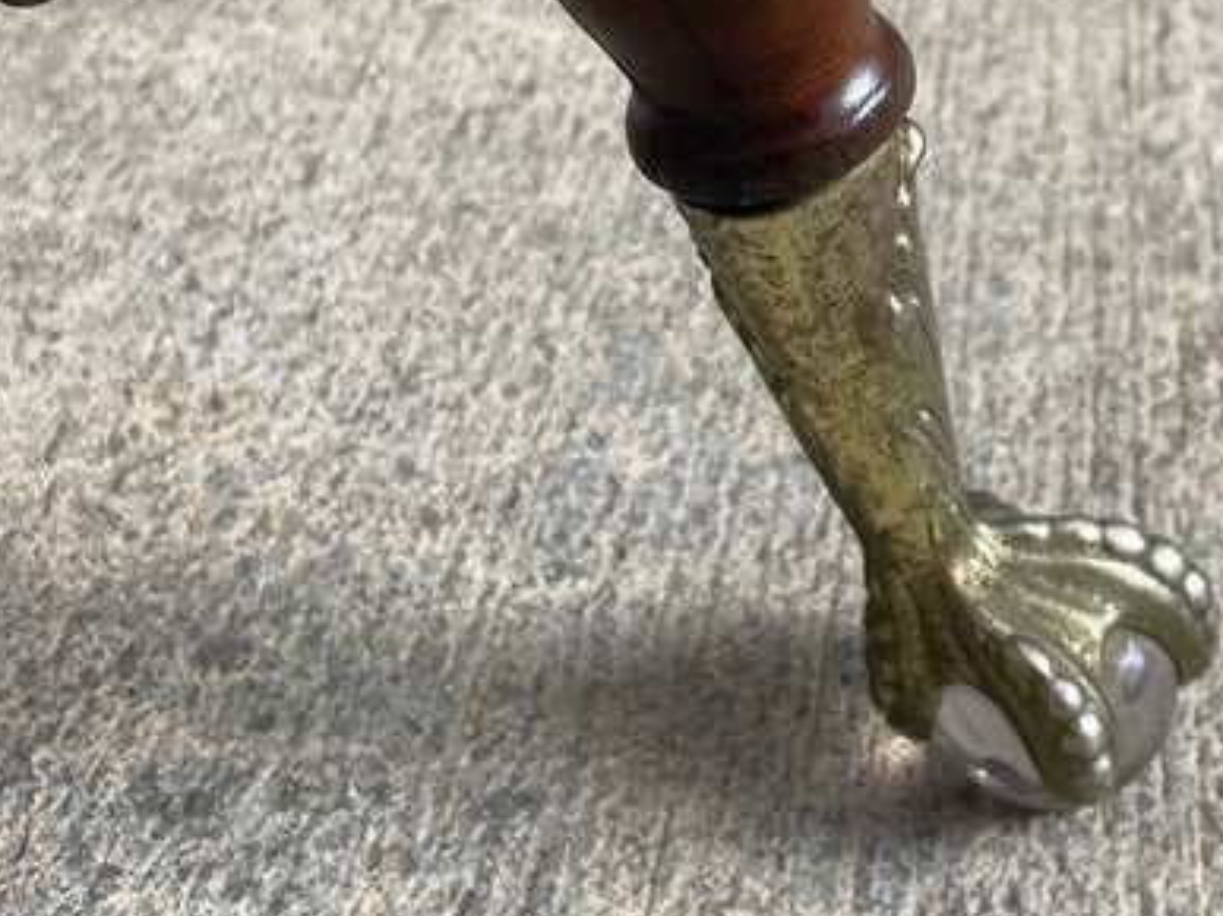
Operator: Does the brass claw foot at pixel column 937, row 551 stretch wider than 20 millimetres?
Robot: Yes
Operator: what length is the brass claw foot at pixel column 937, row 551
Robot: Approximately 108 millimetres
